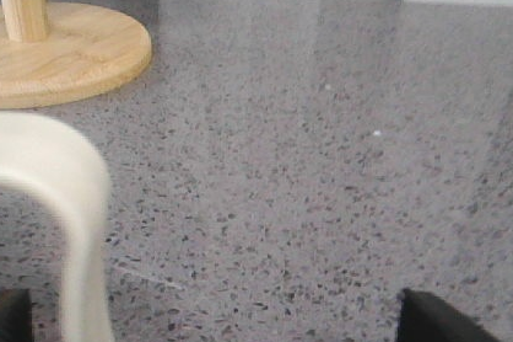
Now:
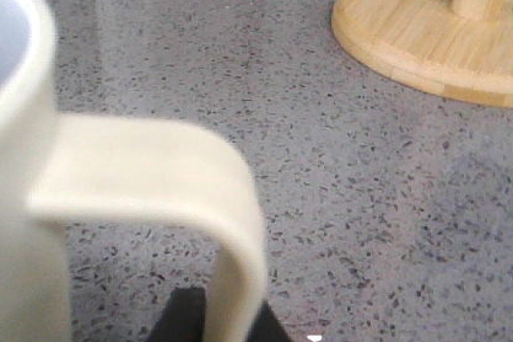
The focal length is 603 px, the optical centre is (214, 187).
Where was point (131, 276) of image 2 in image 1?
out of view
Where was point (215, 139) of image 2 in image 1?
out of view
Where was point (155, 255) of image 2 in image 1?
out of view
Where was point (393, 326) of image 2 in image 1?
out of view
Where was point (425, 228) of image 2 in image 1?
out of view
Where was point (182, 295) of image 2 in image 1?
on the gripper
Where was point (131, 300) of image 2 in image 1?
out of view
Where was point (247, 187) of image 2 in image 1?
out of view
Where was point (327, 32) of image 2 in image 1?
out of view
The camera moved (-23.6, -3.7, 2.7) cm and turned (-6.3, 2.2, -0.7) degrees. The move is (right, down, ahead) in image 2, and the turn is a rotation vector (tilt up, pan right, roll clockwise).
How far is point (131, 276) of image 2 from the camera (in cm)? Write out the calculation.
In image 1: out of view, so can't triangulate
Depth ≈ 16.9 cm
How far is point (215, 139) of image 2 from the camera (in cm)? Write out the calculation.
In image 1: out of view, so can't triangulate
Depth ≈ 8.7 cm
